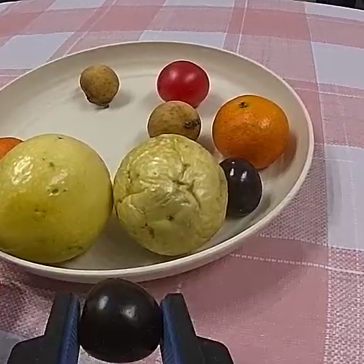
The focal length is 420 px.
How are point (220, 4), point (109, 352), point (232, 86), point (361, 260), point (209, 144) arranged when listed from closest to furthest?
point (109, 352)
point (361, 260)
point (209, 144)
point (232, 86)
point (220, 4)

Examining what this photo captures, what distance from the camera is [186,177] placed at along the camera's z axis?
5.99 inches

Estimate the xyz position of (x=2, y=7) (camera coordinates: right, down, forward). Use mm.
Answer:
(-231, -239, 489)

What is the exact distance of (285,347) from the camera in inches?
5.89

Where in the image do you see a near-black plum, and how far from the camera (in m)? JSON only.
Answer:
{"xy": [121, 328], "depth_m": 0.108}

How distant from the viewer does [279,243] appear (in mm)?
187

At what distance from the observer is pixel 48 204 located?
146mm

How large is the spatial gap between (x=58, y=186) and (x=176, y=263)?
0.051 meters

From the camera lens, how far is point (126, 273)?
144 mm

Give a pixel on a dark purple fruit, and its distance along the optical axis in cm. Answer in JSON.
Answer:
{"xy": [241, 185], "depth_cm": 18.2}

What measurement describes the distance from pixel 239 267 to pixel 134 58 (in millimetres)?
177

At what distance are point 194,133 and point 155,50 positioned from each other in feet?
0.323

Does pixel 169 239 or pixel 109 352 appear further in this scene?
pixel 169 239

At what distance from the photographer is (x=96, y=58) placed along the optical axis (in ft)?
0.935

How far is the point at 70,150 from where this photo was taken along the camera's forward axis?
0.518 feet

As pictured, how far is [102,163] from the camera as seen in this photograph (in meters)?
0.167

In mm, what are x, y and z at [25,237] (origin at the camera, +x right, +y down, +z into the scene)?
(-58, 21, 147)

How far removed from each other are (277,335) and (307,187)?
87mm

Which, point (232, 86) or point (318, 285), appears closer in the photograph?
point (318, 285)
